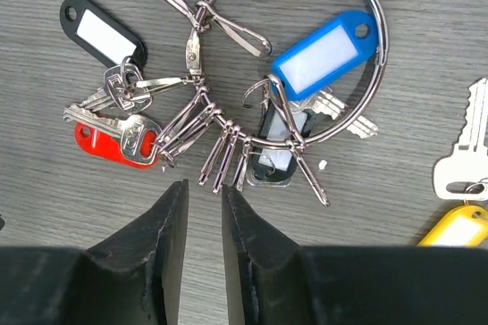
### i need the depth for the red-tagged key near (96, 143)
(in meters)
0.186 m

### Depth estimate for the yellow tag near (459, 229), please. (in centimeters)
15.6 cm

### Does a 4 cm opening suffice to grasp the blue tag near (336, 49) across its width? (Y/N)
Y

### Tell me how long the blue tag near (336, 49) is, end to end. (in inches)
1.7 in

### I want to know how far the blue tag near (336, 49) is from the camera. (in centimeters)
14.4 cm

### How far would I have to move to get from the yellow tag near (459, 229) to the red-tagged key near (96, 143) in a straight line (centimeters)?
18.0 cm

